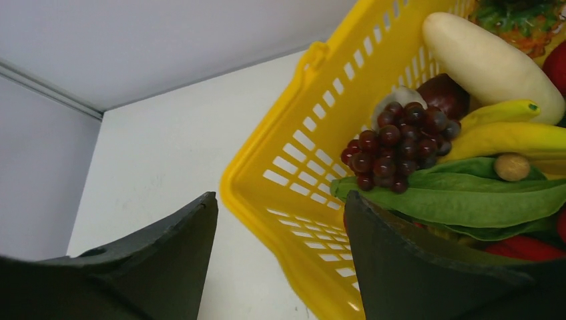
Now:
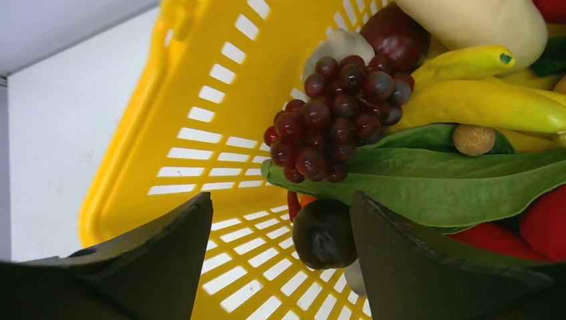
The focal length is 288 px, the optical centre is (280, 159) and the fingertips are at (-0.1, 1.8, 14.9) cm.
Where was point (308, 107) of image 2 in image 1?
[384, 129]
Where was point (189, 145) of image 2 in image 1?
[296, 144]
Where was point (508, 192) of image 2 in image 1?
[544, 201]
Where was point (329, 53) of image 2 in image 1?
[395, 100]
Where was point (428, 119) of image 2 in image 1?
[473, 150]
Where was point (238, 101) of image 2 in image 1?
[331, 122]
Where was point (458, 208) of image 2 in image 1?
[503, 215]
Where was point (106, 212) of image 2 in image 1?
[239, 179]
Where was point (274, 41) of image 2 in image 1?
[361, 85]
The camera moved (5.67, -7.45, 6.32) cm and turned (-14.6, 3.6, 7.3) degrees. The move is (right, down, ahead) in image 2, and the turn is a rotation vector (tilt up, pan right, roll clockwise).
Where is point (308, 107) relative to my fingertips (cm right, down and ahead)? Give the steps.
Same point in image 1: (384, 129)
Lens distortion: small
Corrected for the turn = (384, 129) rotated by (14.6, -3.6, -7.3) degrees = (361, 40)
Shift in y = 40 − 107 = -67 px
Pixels from centre = 40 − 159 = -119 px
Depth = (focal length × move down − pixels from centre × move ahead) ÷ shift = (288 × (-7.45) − (-119) × 6.32) ÷ (-67) = (-2145.6 − (-752.08)) ÷ (-67) = -1393.52 ÷ (-67) = 20.8 cm
Right of the camera = (x − centre x) × depth ÷ focal length = (308 − 280) × 20.8 ÷ 288 = 2.0 cm
Down from the camera = (y − centre y) × depth ÷ focal length = (107 − 159) × 20.8 ÷ 288 = -3.8 cm
Offset = (right, down, depth) − fingertips = (2.0, -3.8, 20.8) − (-0.1, 1.8, 14.9) = (2.1, -5.6, 5.9) cm
Is that point where the fingertips would close? no
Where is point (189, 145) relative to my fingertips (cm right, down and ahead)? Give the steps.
Same point in image 1: (296, 144)
Lens distortion: small
Corrected for the turn = (296, 144) rotated by (14.6, -3.6, -7.3) degrees = (271, 67)
Shift in x = 271 − 189 = 82 px
Pixels from centre = 271 − 280 = -9 px
Depth = (focal length × move right − pixels from centre × move ahead) ÷ shift = (288 × 5.67 − (-9) × 6.32) ÷ 82 = (1632.96 − (-56.88)) ÷ 82 = 1689.84 ÷ 82 = 20.6 cm
Right of the camera = (x − centre x) × depth ÷ focal length = (189 − 280) × 20.6 ÷ 288 = -6.5 cm
Down from the camera = (y − centre y) × depth ÷ focal length = (145 − 159) × 20.6 ÷ 288 = -1.0 cm
Offset = (right, down, depth) − fingertips = (-6.5, -1.0, 20.6) − (-0.1, 1.8, 14.9) = (-6.4, -2.8, 5.7) cm
Is that point where the fingertips would close? no
